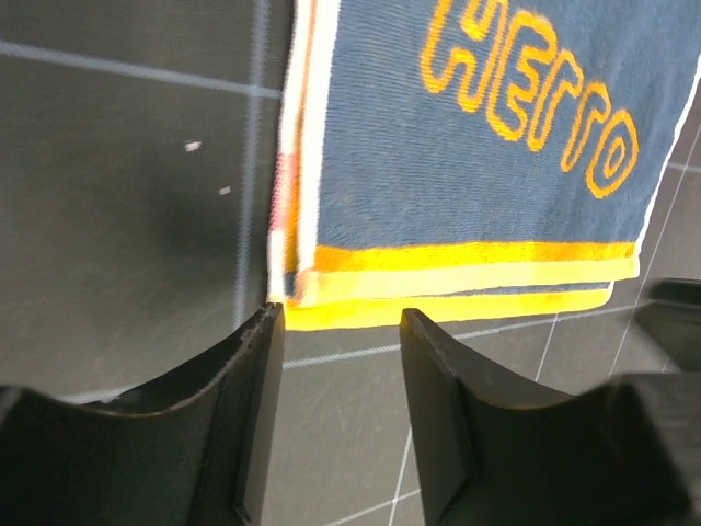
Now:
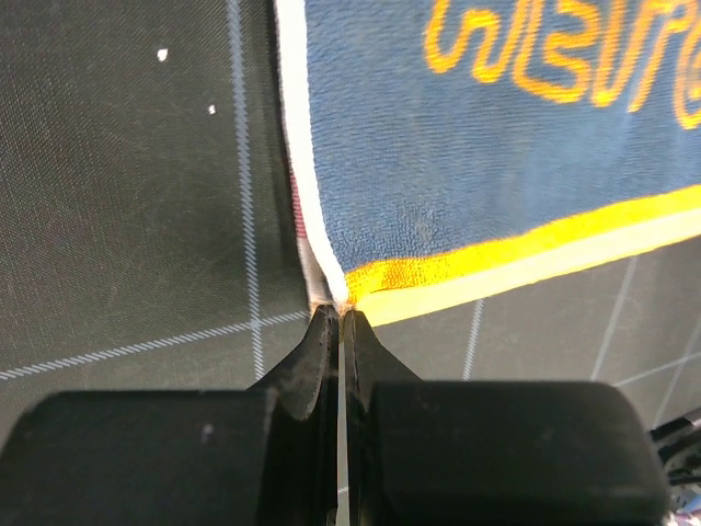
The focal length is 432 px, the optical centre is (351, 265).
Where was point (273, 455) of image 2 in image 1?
on the gripper
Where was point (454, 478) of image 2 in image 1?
on the gripper
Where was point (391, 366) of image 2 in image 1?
on the gripper
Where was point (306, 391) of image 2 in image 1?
on the gripper
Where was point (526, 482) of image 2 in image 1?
on the gripper
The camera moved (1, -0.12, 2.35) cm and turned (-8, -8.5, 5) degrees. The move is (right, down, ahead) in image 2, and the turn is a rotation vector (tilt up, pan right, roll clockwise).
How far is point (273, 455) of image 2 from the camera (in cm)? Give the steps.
Same point in image 1: it moves with the camera, so can't triangulate
Depth ~ 3.5 cm
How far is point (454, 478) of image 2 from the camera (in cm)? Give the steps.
Same point in image 1: it moves with the camera, so can't triangulate
Depth ~ 3.0 cm
